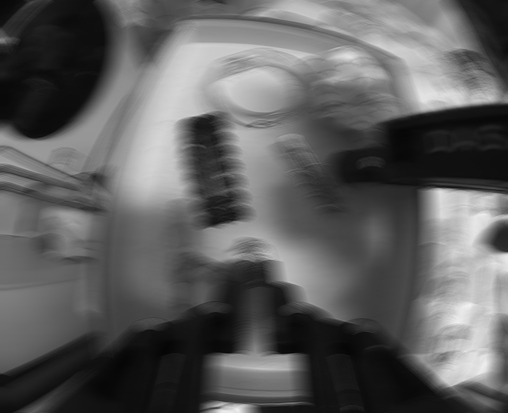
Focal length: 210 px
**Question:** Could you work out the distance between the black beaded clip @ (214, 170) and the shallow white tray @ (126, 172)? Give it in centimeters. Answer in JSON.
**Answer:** {"result_cm": 6.1}

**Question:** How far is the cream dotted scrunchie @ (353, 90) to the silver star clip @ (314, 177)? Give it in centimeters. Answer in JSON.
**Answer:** {"result_cm": 6.7}

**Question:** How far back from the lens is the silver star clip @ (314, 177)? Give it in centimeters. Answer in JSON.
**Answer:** {"result_cm": 13.5}

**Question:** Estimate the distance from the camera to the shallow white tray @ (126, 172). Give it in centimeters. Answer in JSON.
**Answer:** {"result_cm": 12.0}

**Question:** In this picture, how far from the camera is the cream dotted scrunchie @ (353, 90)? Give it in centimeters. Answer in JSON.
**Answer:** {"result_cm": 11.3}

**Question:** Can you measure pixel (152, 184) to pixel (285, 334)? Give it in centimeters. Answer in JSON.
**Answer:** {"result_cm": 12.6}

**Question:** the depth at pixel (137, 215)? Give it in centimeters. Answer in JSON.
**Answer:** {"result_cm": 13.3}

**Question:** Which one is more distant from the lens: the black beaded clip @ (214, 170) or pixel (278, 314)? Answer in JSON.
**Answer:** {"result": "black beaded clip @ (214, 170)"}

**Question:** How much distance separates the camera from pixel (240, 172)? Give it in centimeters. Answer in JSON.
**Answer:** {"result_cm": 13.8}

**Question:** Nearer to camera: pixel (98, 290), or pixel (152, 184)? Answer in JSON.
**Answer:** {"result": "pixel (98, 290)"}

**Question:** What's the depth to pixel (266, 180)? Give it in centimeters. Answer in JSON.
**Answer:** {"result_cm": 13.8}

